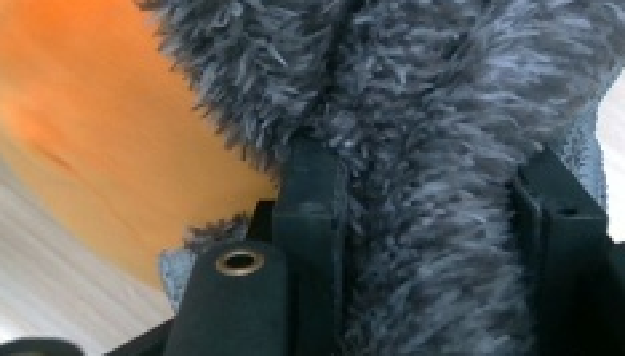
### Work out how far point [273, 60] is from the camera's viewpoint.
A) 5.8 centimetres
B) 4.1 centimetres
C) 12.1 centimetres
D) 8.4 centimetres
D

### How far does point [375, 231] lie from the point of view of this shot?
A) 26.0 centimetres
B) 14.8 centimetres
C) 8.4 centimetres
C

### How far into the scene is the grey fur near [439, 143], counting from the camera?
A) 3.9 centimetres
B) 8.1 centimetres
B

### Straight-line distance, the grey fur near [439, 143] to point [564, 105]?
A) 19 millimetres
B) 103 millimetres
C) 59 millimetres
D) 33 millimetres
A

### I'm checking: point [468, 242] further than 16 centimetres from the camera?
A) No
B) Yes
A

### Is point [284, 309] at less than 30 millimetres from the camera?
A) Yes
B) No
B

